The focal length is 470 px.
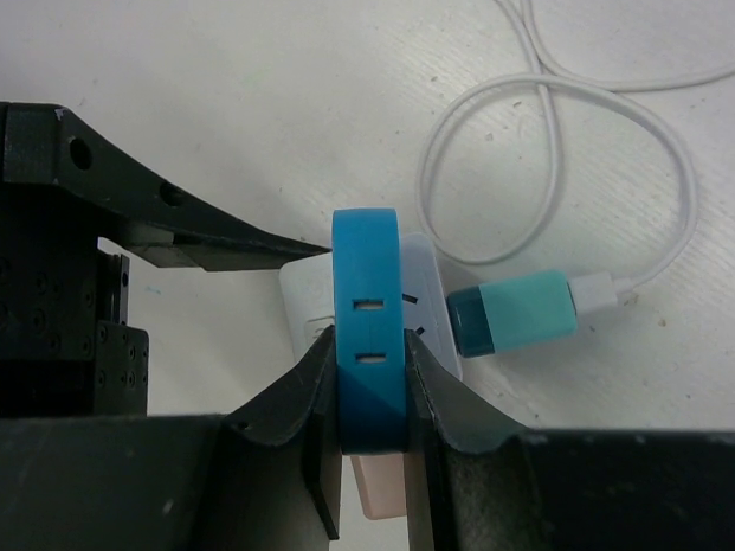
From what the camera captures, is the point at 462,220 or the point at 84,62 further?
the point at 84,62

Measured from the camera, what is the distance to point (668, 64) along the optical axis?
186mm

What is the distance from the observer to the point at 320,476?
0.090 metres

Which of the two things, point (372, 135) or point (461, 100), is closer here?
point (461, 100)

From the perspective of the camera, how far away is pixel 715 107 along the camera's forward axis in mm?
179

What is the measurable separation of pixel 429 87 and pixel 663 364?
0.167 m

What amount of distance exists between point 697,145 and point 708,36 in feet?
0.137

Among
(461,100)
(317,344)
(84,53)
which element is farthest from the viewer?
(84,53)

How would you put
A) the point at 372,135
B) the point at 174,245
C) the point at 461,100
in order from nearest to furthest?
the point at 174,245, the point at 461,100, the point at 372,135

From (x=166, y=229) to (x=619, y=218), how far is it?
0.586ft

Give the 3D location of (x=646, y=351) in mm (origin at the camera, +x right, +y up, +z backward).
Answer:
(119, -32, -194)

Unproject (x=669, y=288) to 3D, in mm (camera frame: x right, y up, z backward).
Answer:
(125, -5, -189)

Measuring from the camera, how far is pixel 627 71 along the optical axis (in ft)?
0.632

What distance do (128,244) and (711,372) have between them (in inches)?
9.04

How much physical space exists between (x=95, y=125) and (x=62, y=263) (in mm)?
270

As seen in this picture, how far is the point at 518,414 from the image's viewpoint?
0.219 metres

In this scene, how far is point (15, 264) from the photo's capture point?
0.373 feet

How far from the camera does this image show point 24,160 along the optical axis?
0.111 meters

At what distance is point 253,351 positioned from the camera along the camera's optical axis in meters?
0.291

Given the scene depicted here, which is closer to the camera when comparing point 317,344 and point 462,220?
point 317,344

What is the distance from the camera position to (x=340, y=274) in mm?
115

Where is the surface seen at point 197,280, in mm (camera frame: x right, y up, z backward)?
(-113, -3, -311)
